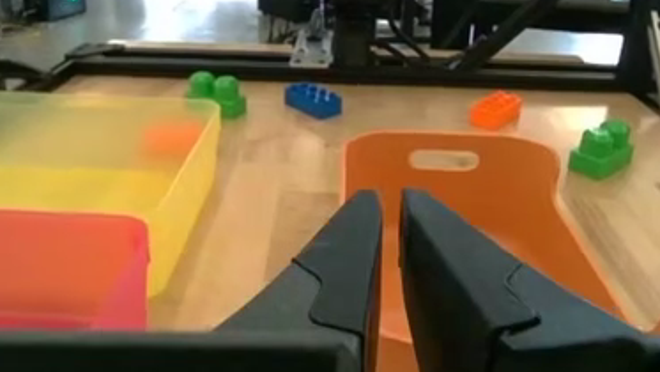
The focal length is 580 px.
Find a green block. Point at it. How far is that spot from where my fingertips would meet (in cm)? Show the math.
Where the fingertips would meet: pixel (387, 224), depth: about 11.0 cm
Green block: pixel (602, 156), depth: about 51.2 cm
Ahead = object depth - fingertip depth = 51.2 - 11.0 = 40.2 cm
Right of the fingertips: about 23.1 cm
Down from the fingertips: about 1.0 cm
Distance = sqrt(ahead^2 + right^2 + down^2) = sqrt(40.2^2 + 23.1^2 + 1.0^2) = 46.4 cm
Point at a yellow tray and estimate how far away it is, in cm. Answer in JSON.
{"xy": [0, 151], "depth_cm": 49.7}
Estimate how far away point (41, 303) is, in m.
0.329
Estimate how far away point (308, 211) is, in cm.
45.0
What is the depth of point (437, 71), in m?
0.734
